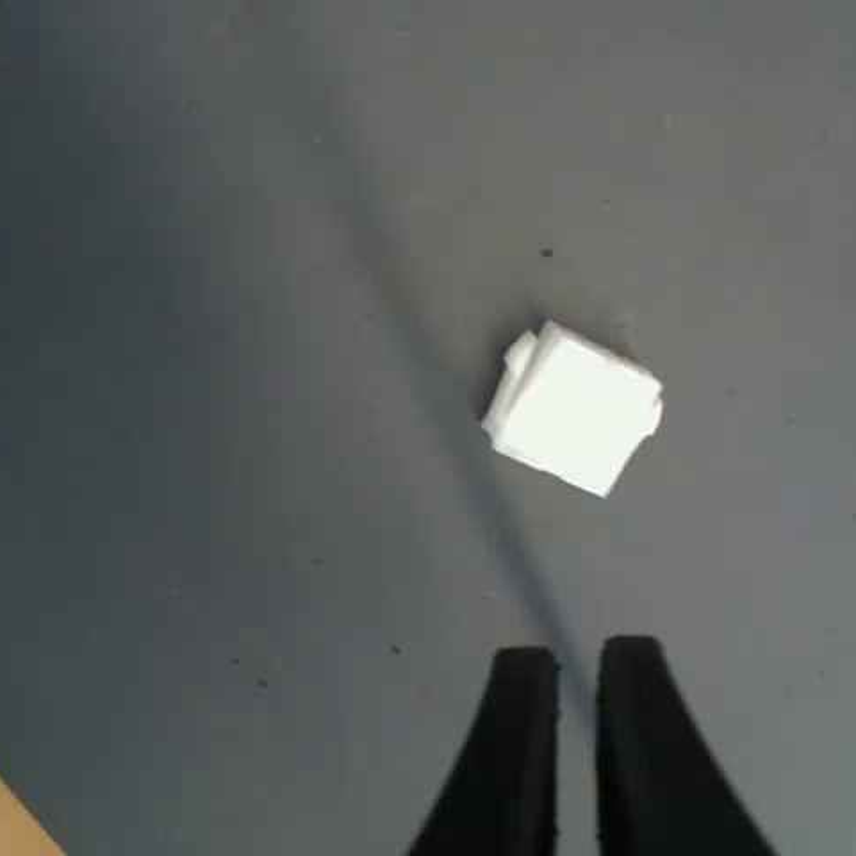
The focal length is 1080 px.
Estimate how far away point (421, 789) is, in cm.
23.4
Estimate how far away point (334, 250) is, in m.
0.182
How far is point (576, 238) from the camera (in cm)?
19.2
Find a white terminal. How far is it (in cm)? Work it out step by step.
Position in the image: (575, 407)
Endpoints: (501, 375), (638, 443)
Size in the image = sqrt((638 - 501)**2 + (443 - 375)**2) = 153 px
True size ~ 2.9 cm
Distance from the camera = focal length * true size / size in the image = 1080 * 2.9 / 153 = 20.5 cm
